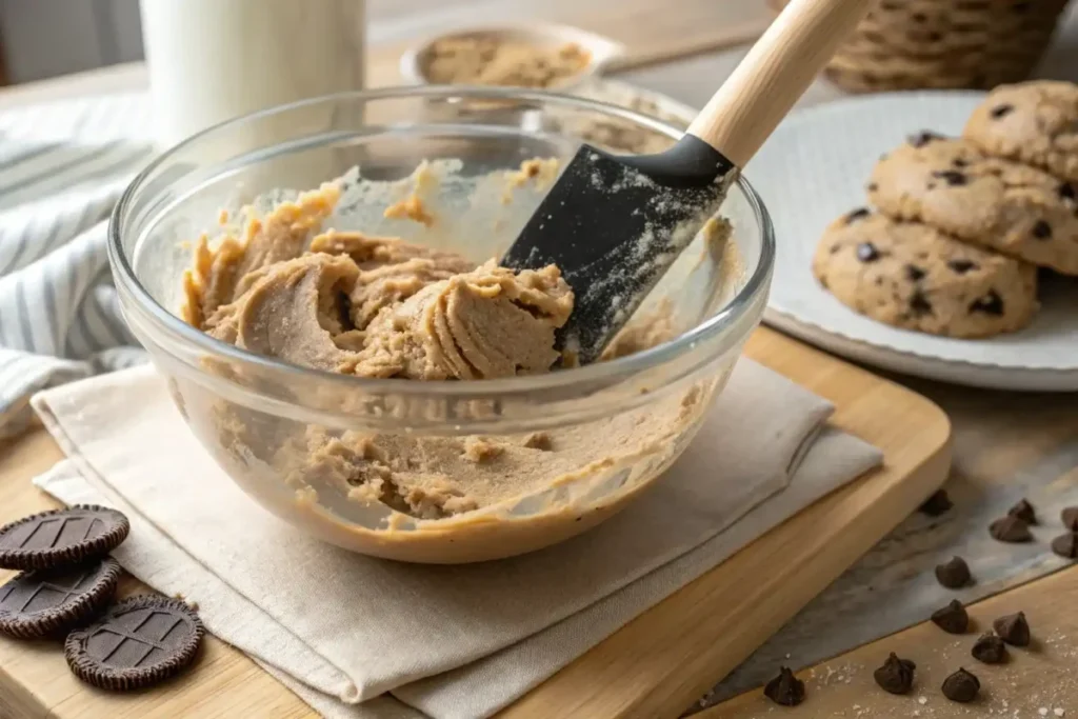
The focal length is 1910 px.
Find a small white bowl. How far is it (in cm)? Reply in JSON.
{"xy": [523, 36], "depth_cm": 97.5}
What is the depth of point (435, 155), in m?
0.740
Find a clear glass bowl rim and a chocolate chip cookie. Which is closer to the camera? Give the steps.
Clear glass bowl rim: at (447, 387), depth: about 54.7 cm
Chocolate chip cookie: at (923, 278), depth: about 74.6 cm
Depths: 54.7 < 74.6
Closer: clear glass bowl rim
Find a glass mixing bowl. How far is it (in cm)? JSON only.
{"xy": [519, 416], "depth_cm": 56.1}
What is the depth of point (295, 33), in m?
0.802
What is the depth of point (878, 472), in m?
0.678
